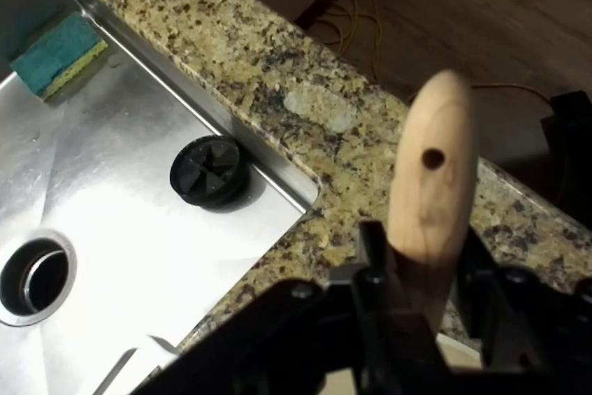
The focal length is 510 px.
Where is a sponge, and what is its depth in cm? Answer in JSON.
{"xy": [70, 45], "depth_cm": 66.3}
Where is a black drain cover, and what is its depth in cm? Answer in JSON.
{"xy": [210, 168], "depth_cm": 55.6}
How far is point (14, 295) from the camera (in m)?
0.589
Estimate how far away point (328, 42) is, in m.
1.428
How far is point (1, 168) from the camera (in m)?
0.647
